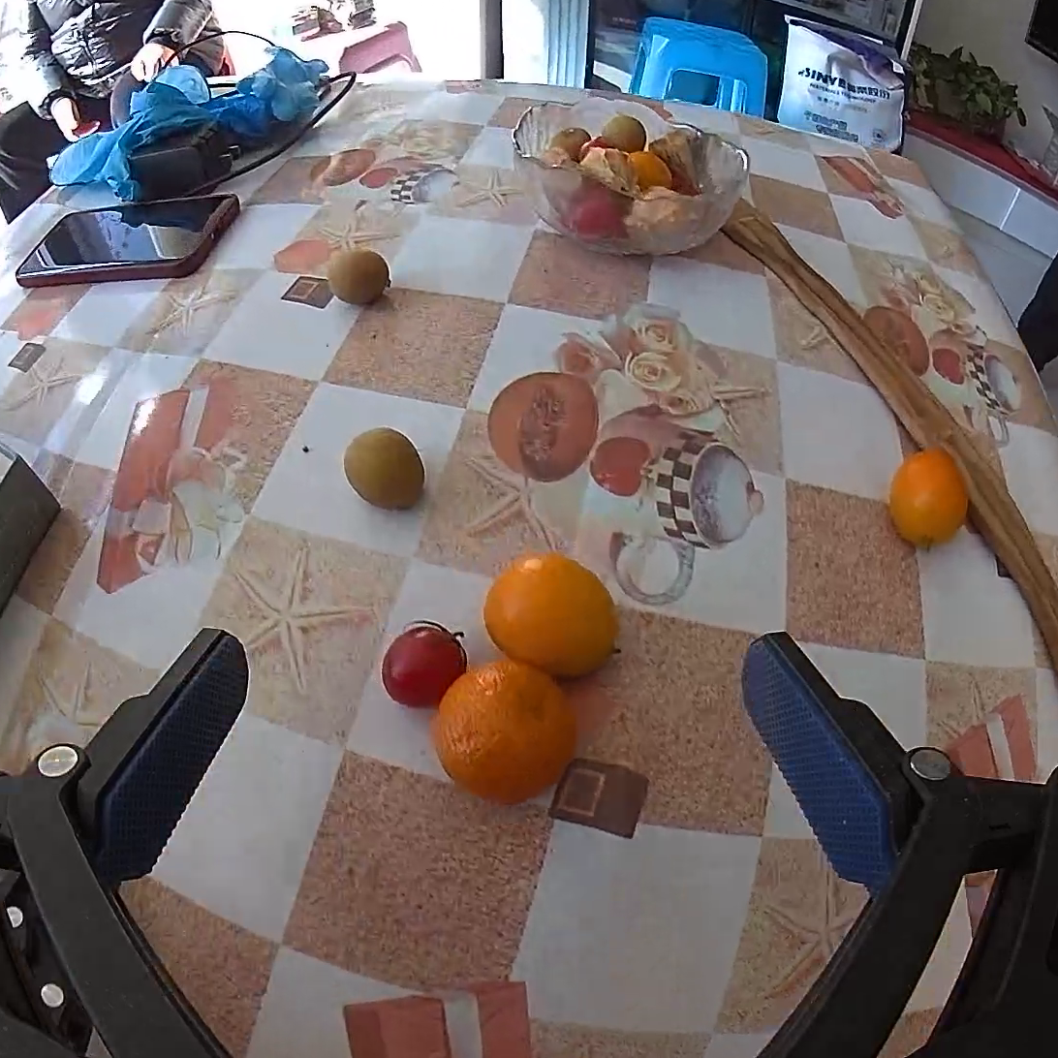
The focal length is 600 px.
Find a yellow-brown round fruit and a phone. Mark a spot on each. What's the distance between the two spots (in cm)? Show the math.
Yellow-brown round fruit: pixel (386, 471), depth ~ 19.3 cm
Phone: pixel (165, 235), depth ~ 30.3 cm
Gap in the image plane ~ 21.4 cm
Depth gap = 30.3 - 19.3 = 11.0 cm
Straight-line distance = sqrt(gap in the image plane**2 + depth gap**2) = sqrt(21.4**2 + 11.0**2) = 24.1 cm
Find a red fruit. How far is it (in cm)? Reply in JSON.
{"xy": [423, 659], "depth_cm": 15.5}
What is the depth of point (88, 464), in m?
0.22
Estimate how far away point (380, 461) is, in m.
0.19
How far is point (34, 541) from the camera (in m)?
0.19
